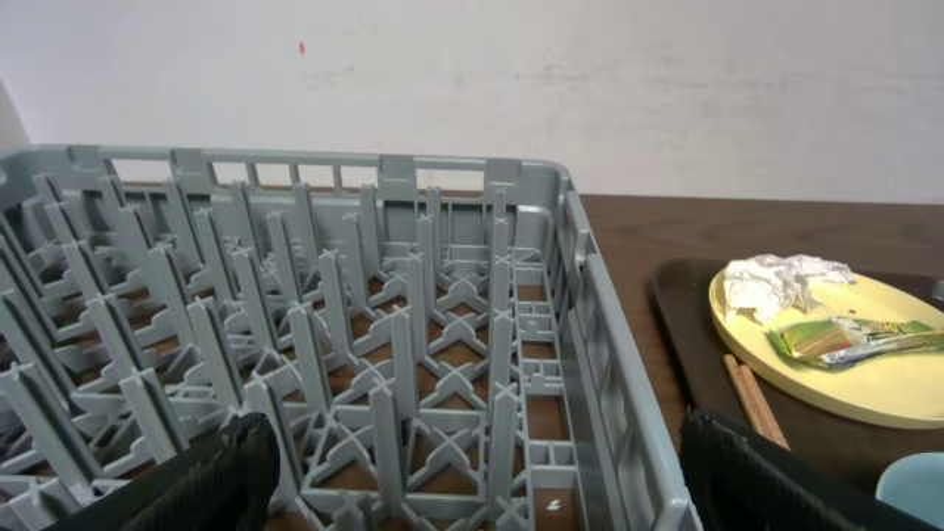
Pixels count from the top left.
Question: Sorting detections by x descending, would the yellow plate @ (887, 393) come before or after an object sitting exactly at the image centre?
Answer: before

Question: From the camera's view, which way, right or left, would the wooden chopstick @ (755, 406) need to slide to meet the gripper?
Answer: left

